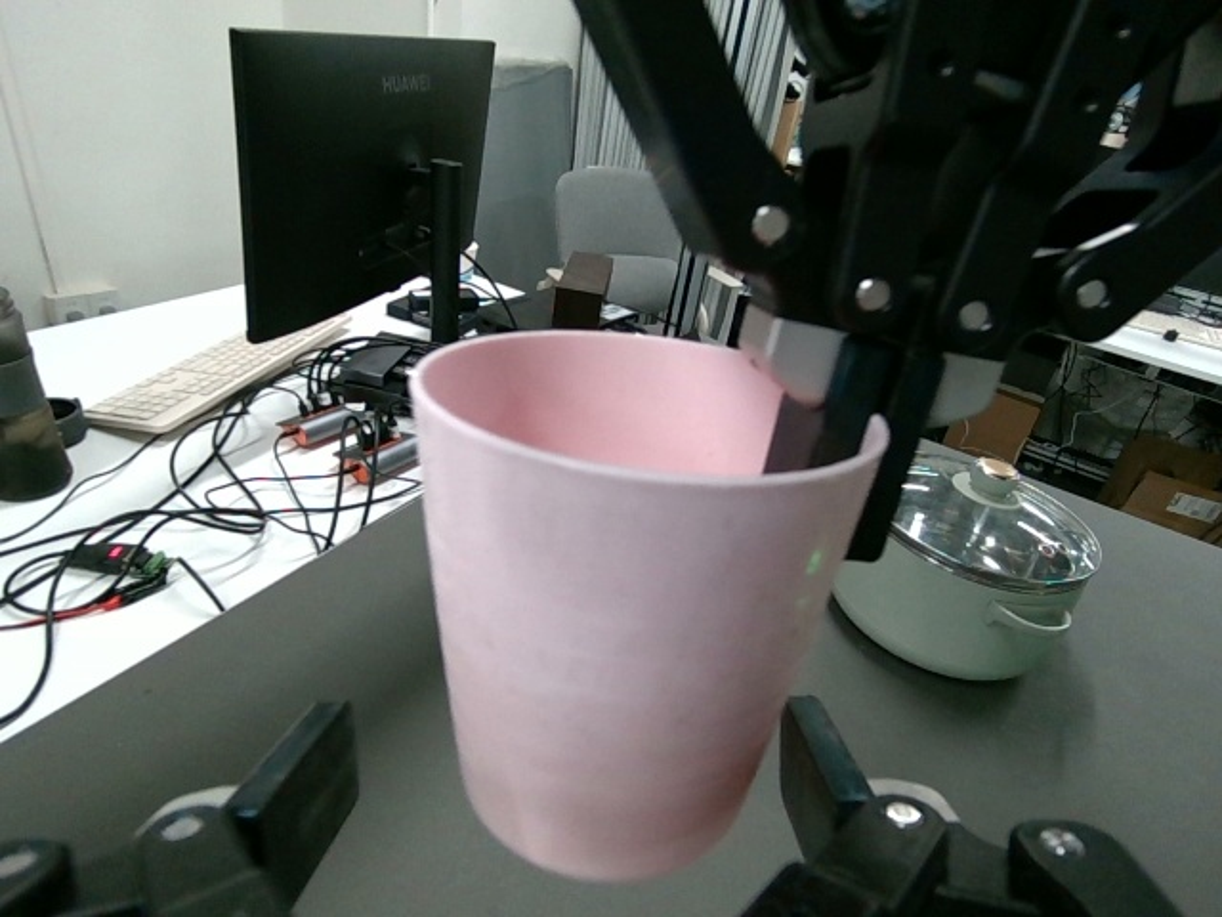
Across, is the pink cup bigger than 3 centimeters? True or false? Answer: true
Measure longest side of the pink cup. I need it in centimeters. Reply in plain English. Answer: Around 11.4 centimeters long.
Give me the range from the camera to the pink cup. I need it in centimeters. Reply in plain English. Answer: Somewhere near 10.8 centimeters.
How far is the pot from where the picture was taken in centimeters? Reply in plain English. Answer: Around 66.9 centimeters.
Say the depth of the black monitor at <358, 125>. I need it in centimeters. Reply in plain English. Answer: Around 85.5 centimeters.
